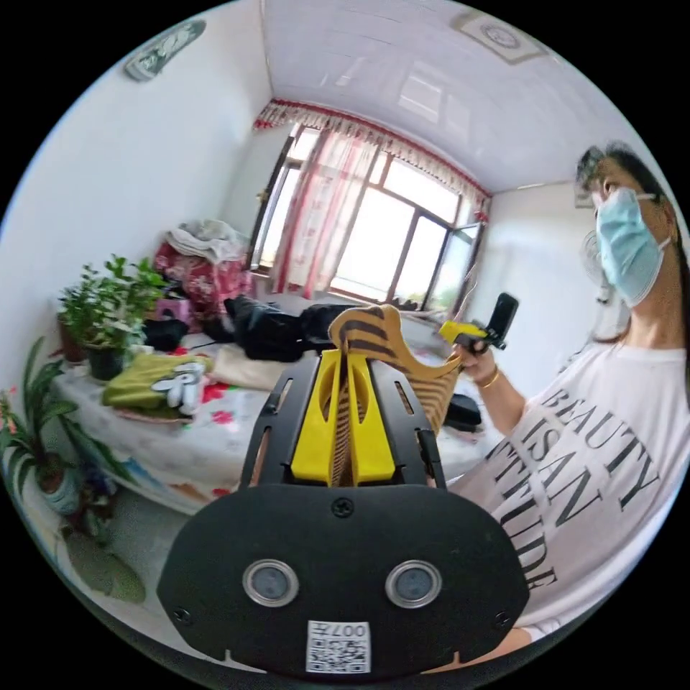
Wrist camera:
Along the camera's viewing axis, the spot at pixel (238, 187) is 1.662 metres out.
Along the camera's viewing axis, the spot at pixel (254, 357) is 1.023 metres out.
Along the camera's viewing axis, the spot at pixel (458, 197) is 2.355 metres out.
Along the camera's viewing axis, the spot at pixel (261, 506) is 0.044 metres out.
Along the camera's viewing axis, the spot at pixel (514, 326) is 1.849 metres out.
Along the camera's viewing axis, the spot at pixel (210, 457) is 0.495 metres out.
